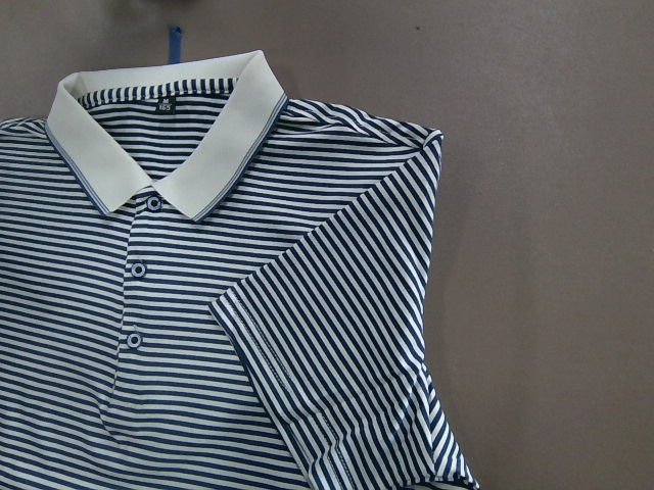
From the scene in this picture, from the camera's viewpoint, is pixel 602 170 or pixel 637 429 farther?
pixel 602 170

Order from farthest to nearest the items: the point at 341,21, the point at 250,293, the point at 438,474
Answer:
the point at 341,21
the point at 250,293
the point at 438,474

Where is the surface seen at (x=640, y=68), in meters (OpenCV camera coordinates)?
(0.201, -0.113, 0.303)

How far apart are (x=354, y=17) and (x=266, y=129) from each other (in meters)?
0.106

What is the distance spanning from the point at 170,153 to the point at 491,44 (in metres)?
0.242

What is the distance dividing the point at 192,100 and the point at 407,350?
233 millimetres

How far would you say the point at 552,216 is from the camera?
30.0 centimetres

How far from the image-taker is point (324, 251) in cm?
31.7

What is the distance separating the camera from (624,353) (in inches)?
11.02

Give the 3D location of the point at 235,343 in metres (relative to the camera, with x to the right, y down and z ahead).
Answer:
(-0.062, 0.067, 0.317)

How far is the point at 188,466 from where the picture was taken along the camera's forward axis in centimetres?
31.1

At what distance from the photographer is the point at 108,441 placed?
32.2 cm

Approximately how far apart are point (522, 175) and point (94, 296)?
1.017 feet

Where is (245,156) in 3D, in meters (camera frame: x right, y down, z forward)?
(-0.059, -0.062, 0.335)

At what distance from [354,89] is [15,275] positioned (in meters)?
0.290

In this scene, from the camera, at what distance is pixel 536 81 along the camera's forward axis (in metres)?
0.314

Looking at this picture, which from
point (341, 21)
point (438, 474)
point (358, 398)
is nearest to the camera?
point (438, 474)

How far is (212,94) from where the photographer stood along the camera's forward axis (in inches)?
13.61

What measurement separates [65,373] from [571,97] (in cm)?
39.5

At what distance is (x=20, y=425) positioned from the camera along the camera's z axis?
1.102 ft

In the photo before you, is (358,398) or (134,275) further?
(134,275)

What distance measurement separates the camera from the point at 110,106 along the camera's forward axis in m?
0.358
